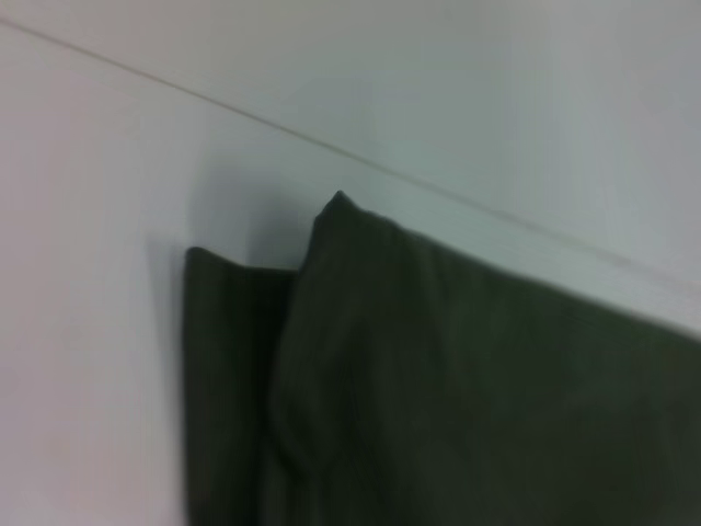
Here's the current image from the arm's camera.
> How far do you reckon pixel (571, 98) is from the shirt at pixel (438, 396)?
~35.5 centimeters
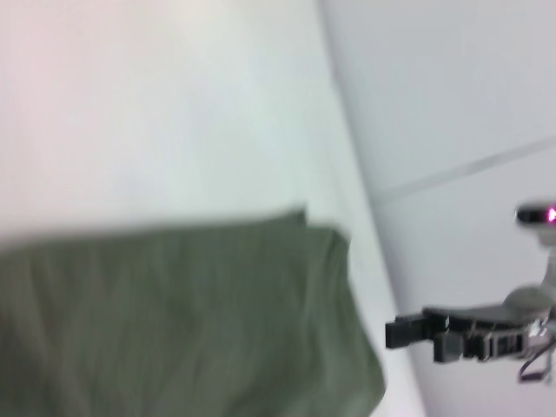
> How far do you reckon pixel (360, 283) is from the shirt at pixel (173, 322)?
~45.9 centimeters
